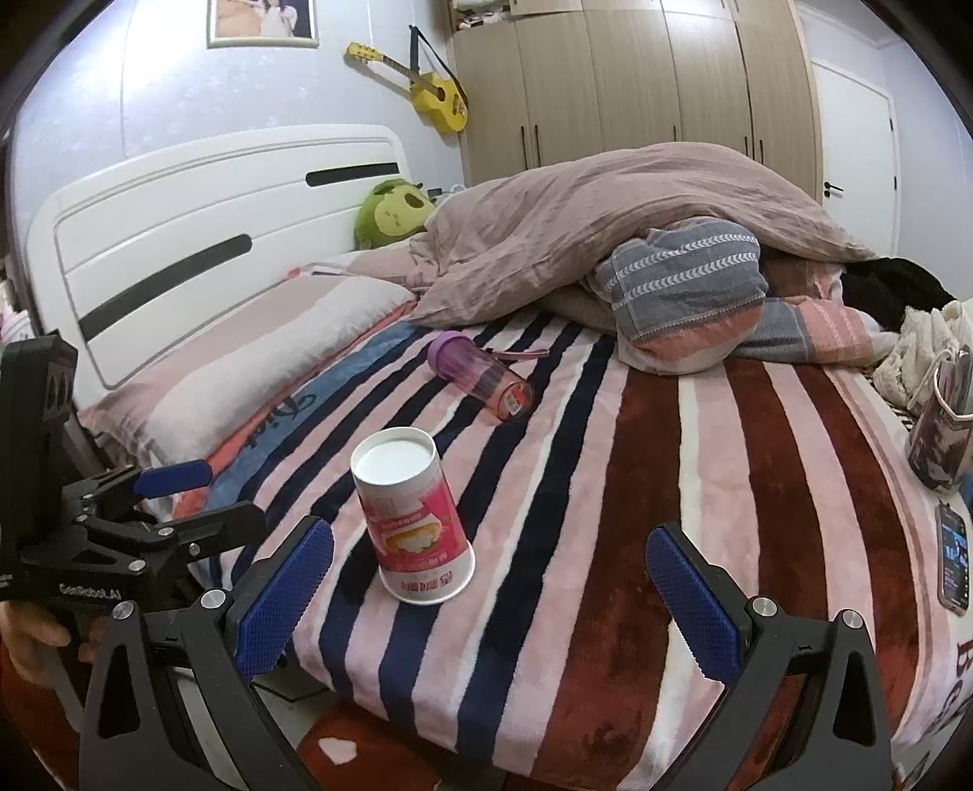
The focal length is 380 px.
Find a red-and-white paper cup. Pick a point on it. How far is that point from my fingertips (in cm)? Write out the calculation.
Where the fingertips would meet: pixel (488, 517), depth ≈ 12.9 cm
Red-and-white paper cup: pixel (427, 561), depth ≈ 24.3 cm
Forward = object depth − fingertip depth = 24.3 − 12.9 = 11.4 cm
Right of the fingertips ≈ -4.1 cm
Down from the fingertips ≈ 6.5 cm
Total distance = √(forward² + right² + down²) = √(11.4² + (-4.1)² + 6.5²) = 13.7 cm
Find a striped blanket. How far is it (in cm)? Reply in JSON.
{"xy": [559, 671], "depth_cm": 21.1}
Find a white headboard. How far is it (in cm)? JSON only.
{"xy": [228, 212], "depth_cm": 70.1}
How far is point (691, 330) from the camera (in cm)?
43.2
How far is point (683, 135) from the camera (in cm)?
133.7
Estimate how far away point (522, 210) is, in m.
0.715
